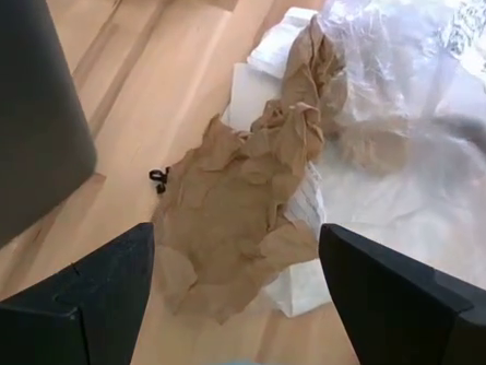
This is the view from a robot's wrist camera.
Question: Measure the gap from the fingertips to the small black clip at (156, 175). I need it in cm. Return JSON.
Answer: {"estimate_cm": 22.0}

